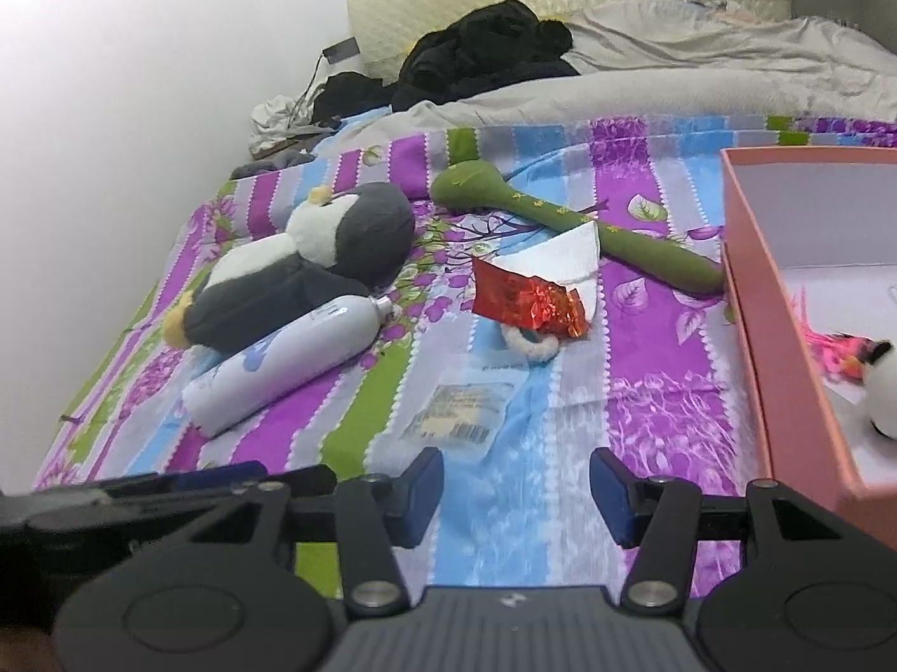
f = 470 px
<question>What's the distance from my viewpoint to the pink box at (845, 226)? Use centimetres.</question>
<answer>Somewhere near 32.8 centimetres.</answer>
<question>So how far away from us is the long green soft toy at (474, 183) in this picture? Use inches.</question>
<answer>Its depth is about 23.1 inches.</answer>
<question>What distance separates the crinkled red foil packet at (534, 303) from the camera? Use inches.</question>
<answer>14.9 inches, roughly.</answer>
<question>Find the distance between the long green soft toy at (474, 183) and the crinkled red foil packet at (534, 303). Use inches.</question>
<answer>About 11.0 inches, straight-line.</answer>
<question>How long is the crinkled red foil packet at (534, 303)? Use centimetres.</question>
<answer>9.6 centimetres end to end.</answer>
